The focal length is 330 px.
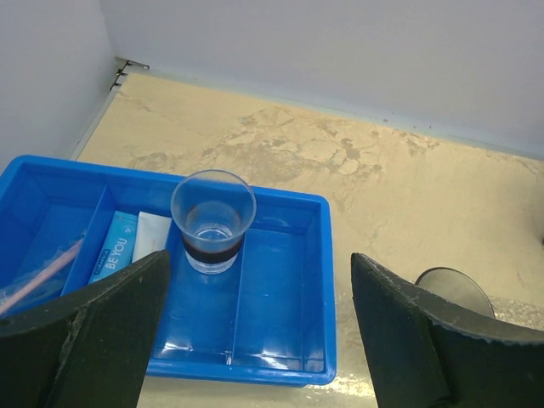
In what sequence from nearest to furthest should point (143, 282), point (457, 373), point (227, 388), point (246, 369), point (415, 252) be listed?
point (457, 373)
point (143, 282)
point (246, 369)
point (227, 388)
point (415, 252)

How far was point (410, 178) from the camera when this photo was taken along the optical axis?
21.51 inches

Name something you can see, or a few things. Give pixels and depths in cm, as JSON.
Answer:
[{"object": "toothbrush", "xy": [42, 276], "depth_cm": 31.4}, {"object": "blue toothpaste tube", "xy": [116, 246], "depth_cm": 37.4}, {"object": "blue compartment bin", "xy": [280, 280], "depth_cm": 41.0}]

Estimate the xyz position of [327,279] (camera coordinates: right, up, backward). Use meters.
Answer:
(0.051, -0.074, -0.336)

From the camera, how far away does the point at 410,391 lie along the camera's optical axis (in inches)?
3.32

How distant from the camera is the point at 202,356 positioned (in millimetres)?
351

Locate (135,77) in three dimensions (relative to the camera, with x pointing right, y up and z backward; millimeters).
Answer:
(-243, 221, -564)

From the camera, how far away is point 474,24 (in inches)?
19.05

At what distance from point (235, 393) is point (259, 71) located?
0.499 m

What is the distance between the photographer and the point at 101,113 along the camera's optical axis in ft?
1.725

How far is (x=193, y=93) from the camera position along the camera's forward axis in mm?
566

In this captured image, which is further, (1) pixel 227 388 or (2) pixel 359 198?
(2) pixel 359 198

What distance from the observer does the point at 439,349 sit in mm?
70

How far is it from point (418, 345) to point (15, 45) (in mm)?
487

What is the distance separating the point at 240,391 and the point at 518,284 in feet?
1.357

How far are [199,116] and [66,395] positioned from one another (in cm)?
50.8

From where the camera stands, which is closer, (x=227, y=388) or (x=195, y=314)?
(x=227, y=388)

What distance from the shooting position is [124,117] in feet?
1.682
